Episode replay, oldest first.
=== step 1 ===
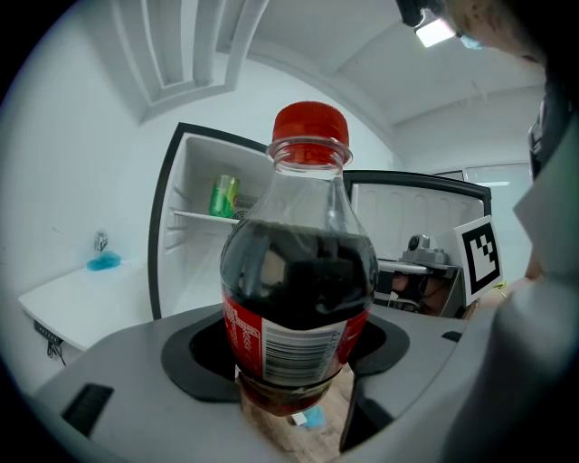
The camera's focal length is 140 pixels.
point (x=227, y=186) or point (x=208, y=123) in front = Point (x=227, y=186)
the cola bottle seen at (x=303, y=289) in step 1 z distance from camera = 4.3 centimetres
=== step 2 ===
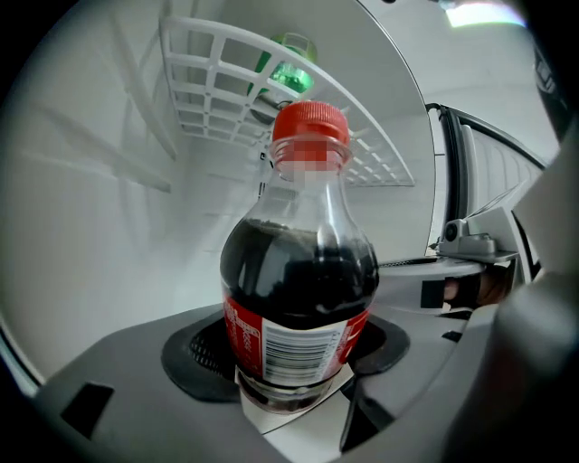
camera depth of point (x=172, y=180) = 13.4 centimetres
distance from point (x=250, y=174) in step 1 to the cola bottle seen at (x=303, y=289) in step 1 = 40.4 centimetres
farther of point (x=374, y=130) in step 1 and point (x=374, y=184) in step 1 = Point (x=374, y=130) in step 1
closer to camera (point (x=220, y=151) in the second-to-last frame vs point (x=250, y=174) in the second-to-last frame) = Point (x=220, y=151) in the second-to-last frame
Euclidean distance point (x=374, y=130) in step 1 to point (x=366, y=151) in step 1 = 54.2 centimetres
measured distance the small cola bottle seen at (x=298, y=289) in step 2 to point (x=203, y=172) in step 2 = 20.8 centimetres
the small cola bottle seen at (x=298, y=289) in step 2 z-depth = 4.8 centimetres
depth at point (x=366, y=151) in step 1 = 126.8 centimetres
